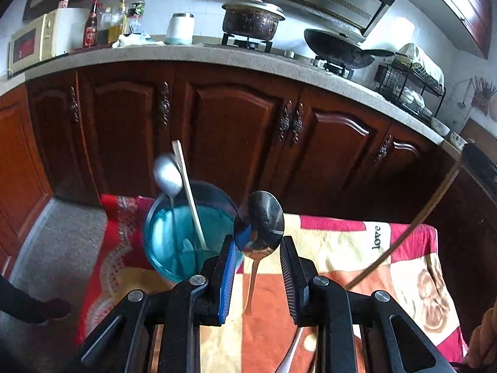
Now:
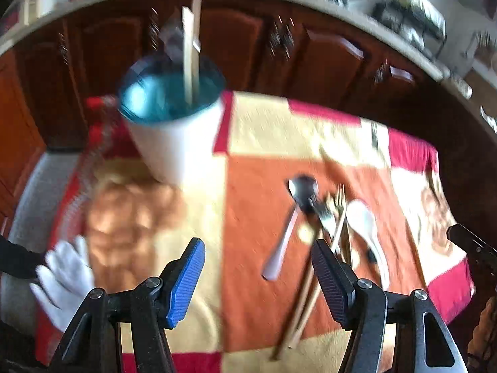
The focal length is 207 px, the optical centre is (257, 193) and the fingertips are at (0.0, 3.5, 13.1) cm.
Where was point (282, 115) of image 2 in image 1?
[293, 232]
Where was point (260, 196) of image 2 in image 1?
[272, 314]
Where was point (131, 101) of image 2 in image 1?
[154, 239]
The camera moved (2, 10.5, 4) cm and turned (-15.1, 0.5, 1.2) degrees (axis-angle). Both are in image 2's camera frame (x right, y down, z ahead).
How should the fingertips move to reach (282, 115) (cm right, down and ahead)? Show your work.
Match in image 1: (293, 232)
Lens distortion: too large to triangulate
Estimated depth ≈ 33.5 cm
Right of the camera ≈ 4.3 cm
Down from the camera ≈ -13.4 cm
Offset = (right, down, depth) − fingertips = (4.3, -13.4, 33.5) − (0.0, 3.5, 13.1) = (4.3, -16.9, 20.4) cm
Would the fingertips close on that exact spot? no
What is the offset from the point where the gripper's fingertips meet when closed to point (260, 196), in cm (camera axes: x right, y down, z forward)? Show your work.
Match in image 1: (272, 314)
Lens distortion: too large to triangulate
Estimated depth ≈ 28.4 cm
Right of the camera = (x − centre x) × depth / focal length = (260 − 257) × 28.4 / 207 = 0.4 cm
Down from the camera = (y − centre y) × depth / focal length = (196 − 193) × 28.4 / 207 = 0.4 cm
Offset = (right, down, depth) − fingertips = (0.4, 0.4, 28.4) − (0.0, 3.5, 13.1) = (0.4, -3.1, 15.3) cm
Would the fingertips close on that exact spot? no
